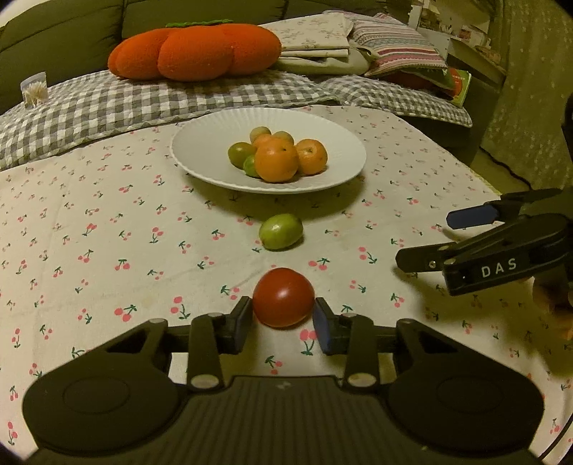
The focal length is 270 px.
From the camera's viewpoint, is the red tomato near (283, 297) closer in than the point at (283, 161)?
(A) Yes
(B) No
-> A
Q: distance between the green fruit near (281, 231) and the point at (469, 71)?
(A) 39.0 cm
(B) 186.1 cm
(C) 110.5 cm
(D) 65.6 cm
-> B
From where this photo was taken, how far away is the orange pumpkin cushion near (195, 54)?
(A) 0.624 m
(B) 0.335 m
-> B
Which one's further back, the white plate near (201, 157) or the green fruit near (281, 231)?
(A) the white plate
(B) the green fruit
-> A
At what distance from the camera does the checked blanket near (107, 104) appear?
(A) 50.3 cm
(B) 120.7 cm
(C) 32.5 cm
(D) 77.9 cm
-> C
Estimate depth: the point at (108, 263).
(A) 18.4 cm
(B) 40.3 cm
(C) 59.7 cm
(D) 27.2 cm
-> A
